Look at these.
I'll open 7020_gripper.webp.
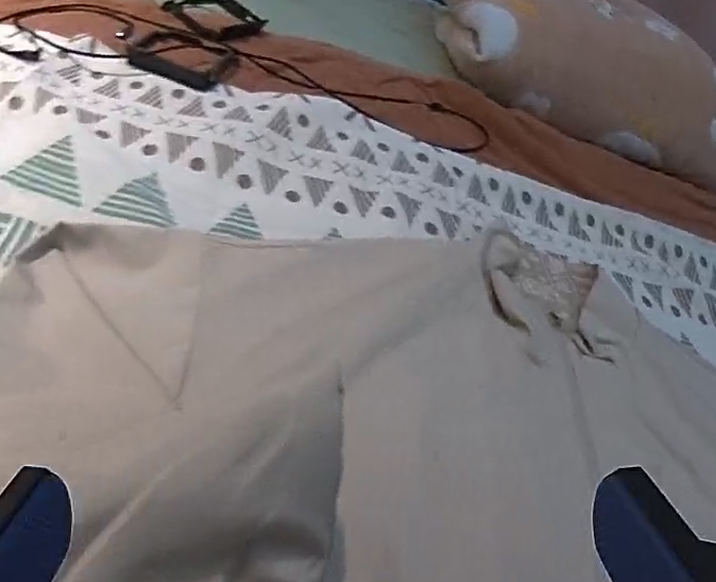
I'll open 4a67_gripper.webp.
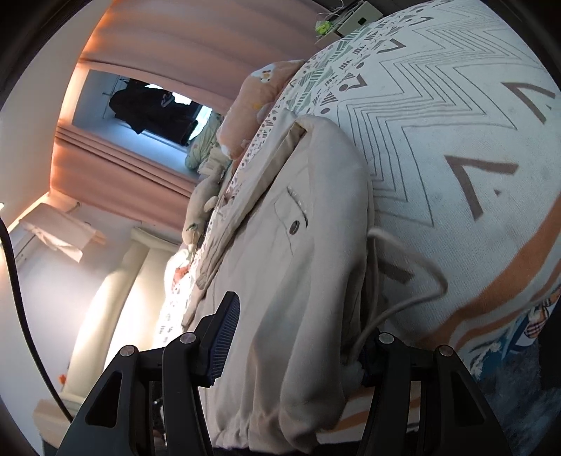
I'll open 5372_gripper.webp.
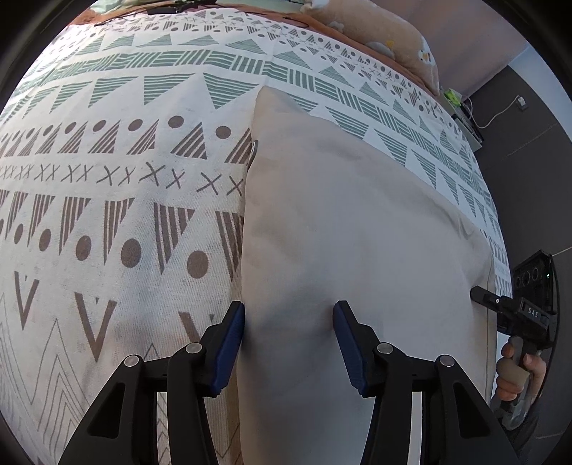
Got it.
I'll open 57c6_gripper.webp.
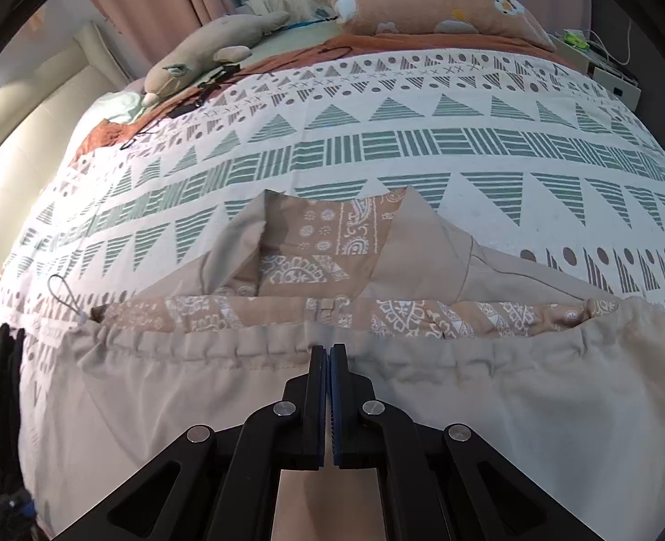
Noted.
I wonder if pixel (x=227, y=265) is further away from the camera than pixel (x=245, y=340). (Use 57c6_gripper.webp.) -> yep
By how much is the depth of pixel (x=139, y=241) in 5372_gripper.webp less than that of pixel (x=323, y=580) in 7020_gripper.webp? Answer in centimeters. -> 20.0 centimetres
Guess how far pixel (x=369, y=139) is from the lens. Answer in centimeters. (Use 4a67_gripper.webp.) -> 13.6 centimetres
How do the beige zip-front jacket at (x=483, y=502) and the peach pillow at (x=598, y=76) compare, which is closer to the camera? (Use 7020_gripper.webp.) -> the beige zip-front jacket
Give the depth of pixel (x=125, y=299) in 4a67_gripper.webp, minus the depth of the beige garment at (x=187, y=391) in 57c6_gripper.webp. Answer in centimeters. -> 115.7 centimetres
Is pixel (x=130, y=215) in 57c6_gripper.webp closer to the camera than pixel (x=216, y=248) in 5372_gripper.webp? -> nope
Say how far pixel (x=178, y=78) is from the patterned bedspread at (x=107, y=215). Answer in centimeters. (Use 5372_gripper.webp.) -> 17.9 centimetres
